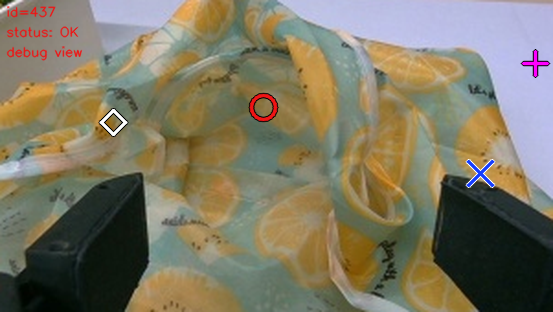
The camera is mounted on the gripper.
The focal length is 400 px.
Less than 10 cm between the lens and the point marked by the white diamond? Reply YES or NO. NO
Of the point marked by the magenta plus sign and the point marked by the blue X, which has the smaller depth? the point marked by the blue X
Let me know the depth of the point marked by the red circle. 22.4 cm
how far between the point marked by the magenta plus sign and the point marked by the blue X 18.2 cm
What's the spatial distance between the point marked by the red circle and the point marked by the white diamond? 8.3 cm
